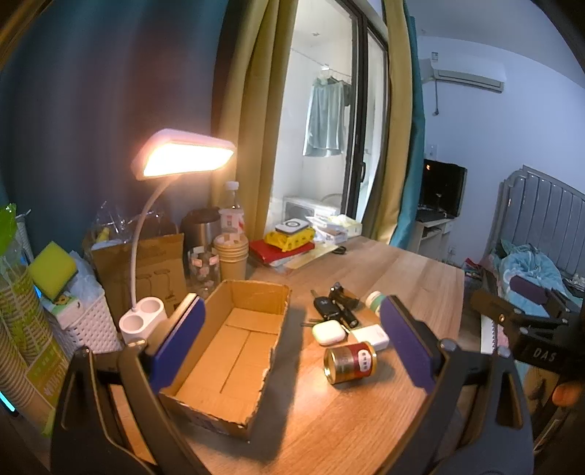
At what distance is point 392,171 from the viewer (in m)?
1.180

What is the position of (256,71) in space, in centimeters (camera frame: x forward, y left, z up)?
(45.5, 8.8, 42.2)

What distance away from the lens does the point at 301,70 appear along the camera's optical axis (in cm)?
182.9

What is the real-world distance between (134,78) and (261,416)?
60.2 centimetres

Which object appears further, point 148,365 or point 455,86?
point 455,86

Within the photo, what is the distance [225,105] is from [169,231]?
299 mm

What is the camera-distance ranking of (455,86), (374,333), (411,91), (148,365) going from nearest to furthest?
(148,365) → (374,333) → (411,91) → (455,86)

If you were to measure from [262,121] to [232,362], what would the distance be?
0.533m

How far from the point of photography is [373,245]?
775 millimetres

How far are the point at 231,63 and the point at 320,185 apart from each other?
2.336 metres

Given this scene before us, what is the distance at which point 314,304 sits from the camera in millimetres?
438

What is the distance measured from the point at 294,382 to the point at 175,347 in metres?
0.259

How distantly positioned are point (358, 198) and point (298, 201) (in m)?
1.408

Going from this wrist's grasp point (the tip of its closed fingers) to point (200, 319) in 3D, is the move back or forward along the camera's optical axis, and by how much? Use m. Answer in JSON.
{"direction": "back", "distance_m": 0.028}

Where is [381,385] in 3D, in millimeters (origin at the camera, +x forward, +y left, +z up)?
(261, -135, -223)

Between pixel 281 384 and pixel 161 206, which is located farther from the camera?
pixel 161 206

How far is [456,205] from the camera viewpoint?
1526 millimetres

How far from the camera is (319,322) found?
0.404 meters

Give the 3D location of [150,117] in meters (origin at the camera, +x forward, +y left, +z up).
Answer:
(0.328, 0.273, 0.233)

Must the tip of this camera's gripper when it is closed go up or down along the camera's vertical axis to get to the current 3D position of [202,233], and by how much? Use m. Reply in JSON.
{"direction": "up", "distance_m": 0.042}

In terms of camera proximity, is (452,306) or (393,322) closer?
(393,322)

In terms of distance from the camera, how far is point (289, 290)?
38.8 cm

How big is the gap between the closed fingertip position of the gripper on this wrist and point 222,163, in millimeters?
214

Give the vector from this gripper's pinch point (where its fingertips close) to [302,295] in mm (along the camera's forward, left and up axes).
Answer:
(359, -27, -96)

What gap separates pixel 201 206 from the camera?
49.6 cm

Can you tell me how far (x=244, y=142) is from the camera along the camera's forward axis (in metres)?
0.519

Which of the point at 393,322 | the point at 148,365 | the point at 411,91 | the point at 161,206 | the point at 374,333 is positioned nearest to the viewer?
the point at 148,365
